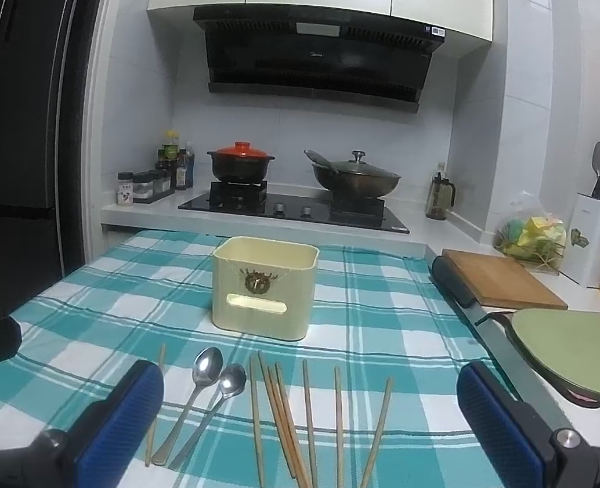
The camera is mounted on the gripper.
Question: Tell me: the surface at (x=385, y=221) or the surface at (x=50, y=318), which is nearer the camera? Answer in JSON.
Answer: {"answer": "surface at (x=50, y=318)"}

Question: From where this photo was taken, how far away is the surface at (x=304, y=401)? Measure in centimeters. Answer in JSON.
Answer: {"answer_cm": 41.8}

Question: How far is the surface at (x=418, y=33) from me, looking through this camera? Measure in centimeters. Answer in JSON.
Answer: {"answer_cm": 101.4}

